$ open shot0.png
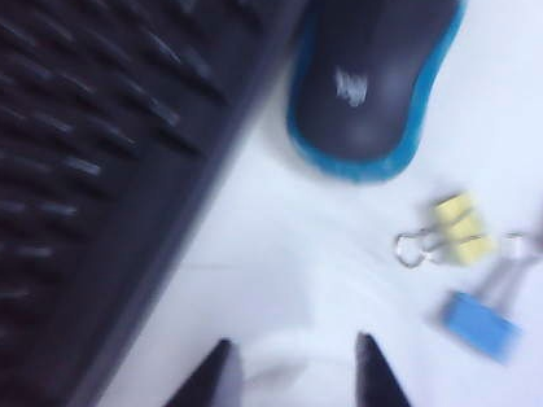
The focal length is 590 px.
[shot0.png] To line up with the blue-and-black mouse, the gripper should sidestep right.
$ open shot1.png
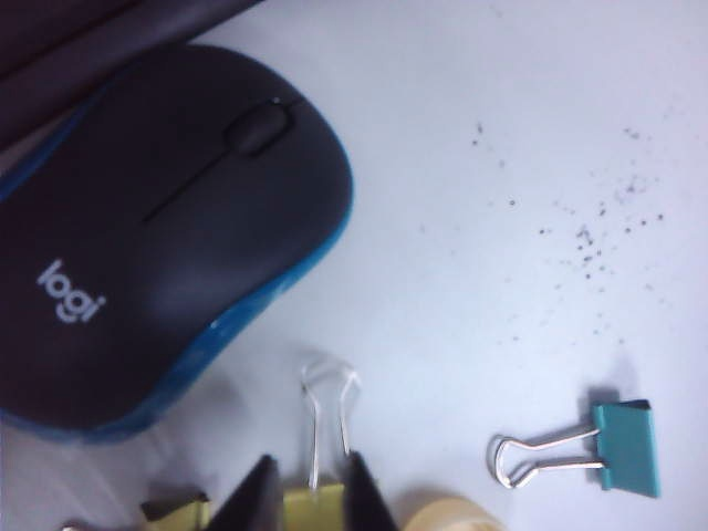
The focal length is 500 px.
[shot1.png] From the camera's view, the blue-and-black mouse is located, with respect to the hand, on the left.
